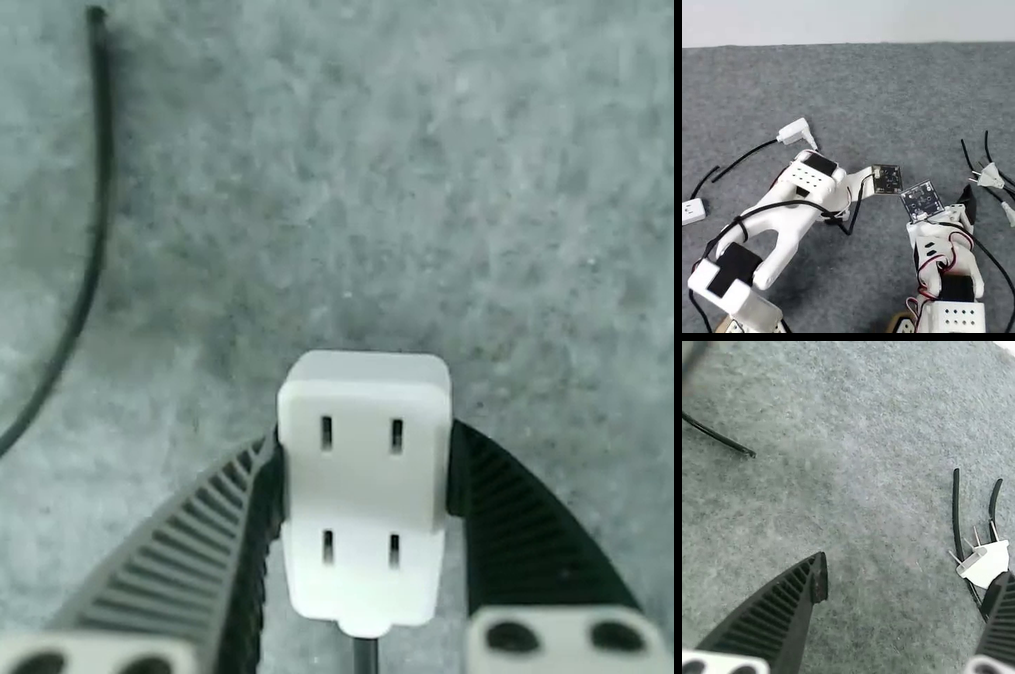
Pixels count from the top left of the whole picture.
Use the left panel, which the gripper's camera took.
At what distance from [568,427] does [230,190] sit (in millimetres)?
91

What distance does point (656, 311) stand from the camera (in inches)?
5.09

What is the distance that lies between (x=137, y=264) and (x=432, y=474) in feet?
0.258

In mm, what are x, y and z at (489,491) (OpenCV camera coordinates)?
(25, 26, 104)

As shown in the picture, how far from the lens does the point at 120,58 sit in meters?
0.125

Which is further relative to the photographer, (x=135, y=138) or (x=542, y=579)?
(x=135, y=138)

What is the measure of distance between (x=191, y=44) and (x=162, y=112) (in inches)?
0.57

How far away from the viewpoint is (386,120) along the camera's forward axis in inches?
4.84

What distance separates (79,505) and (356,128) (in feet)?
0.394

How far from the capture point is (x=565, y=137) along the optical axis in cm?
11.9

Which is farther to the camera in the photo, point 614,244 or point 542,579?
point 614,244

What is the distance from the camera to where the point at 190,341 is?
0.148 m

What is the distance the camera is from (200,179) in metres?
0.133

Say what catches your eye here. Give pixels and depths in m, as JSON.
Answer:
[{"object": "white outlet socket", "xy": [361, 491], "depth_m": 0.120}]

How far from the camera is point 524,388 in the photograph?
14.0 cm

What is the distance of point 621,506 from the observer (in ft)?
0.485

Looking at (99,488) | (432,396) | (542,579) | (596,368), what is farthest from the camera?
(99,488)

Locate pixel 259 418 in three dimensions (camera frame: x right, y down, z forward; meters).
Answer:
(-0.019, 0.020, 0.153)
